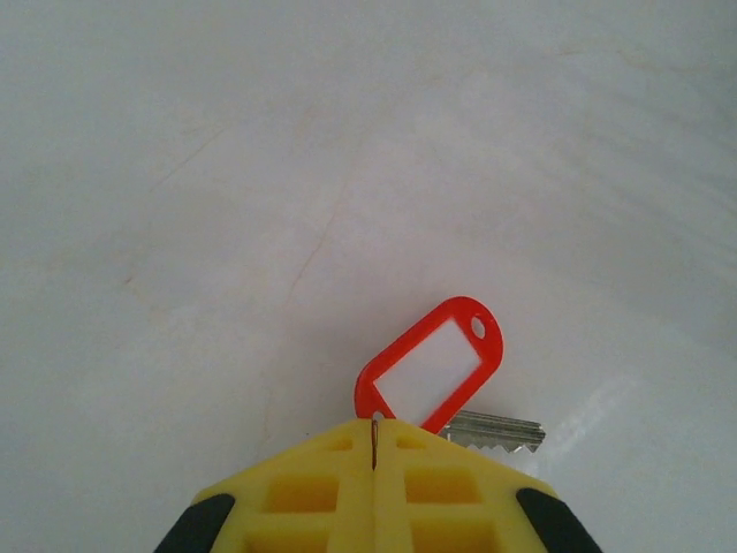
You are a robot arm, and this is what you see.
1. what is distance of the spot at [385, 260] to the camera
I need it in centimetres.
12.9
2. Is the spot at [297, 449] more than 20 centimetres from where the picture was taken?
no
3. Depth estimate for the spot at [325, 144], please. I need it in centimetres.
13.2
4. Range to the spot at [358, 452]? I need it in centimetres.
7.6
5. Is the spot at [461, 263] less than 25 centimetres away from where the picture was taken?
yes
